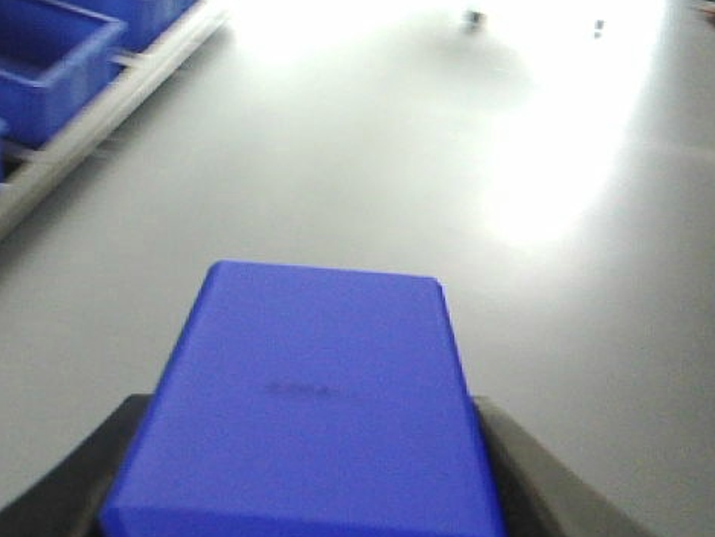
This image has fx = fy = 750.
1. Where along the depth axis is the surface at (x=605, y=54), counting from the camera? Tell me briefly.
Roughly 2.5 m from the viewpoint.
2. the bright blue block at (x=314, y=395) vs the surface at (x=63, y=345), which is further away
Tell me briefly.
The surface at (x=63, y=345), it's more distant.
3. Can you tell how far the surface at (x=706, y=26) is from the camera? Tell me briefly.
Roughly 2.7 m from the viewpoint.
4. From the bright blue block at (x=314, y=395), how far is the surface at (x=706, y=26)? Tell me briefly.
They're about 3.0 m apart.
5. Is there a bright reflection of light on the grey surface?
Yes, toward the upper right
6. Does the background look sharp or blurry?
Blurry and out of focus
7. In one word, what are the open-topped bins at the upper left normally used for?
Storage
